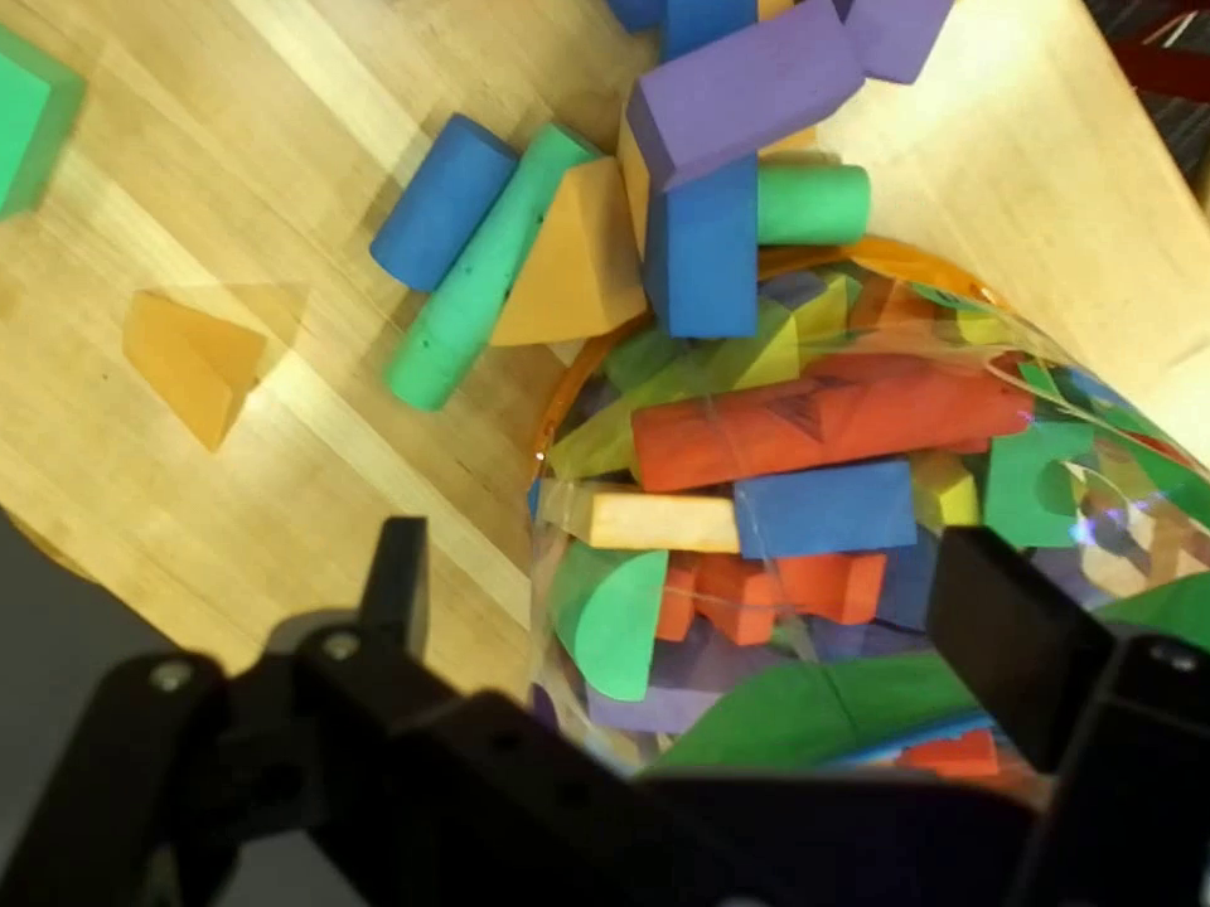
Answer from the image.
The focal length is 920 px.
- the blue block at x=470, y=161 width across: 1.5 in.
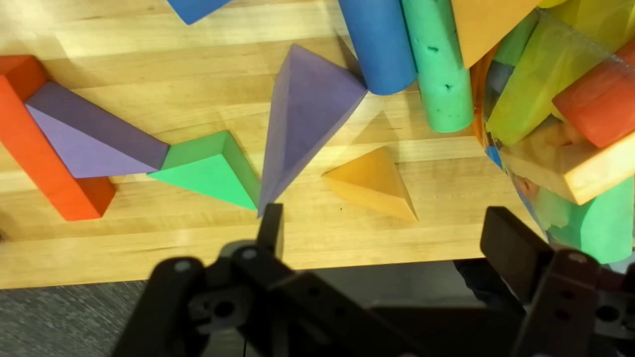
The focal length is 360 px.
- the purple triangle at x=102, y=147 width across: 2.3 in.
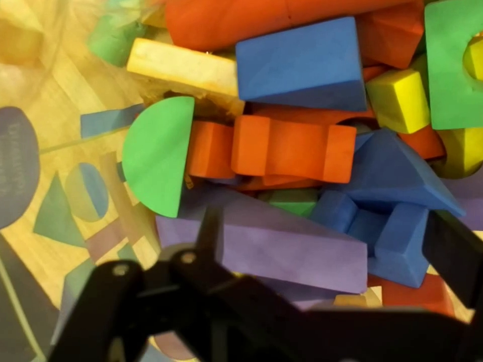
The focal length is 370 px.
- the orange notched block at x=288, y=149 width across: 1.4 in.
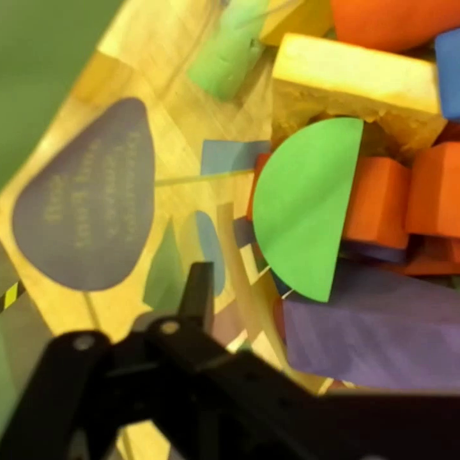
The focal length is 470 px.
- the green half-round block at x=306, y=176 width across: 1.6 in.
